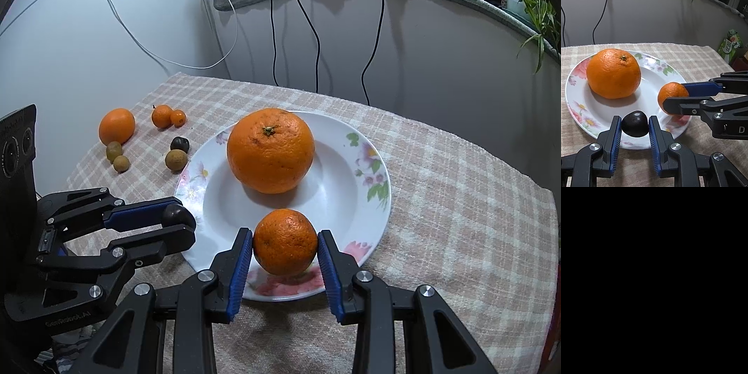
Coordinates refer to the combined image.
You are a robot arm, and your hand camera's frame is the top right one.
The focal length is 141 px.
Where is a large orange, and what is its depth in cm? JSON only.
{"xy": [614, 73], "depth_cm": 16.3}
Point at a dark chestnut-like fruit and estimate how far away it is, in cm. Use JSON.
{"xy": [635, 123], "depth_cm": 11.0}
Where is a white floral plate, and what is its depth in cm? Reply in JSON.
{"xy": [654, 78], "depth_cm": 23.7}
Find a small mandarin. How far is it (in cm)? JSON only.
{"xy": [671, 93], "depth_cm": 15.2}
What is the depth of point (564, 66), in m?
0.24
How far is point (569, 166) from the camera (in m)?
0.06
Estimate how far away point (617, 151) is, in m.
0.09
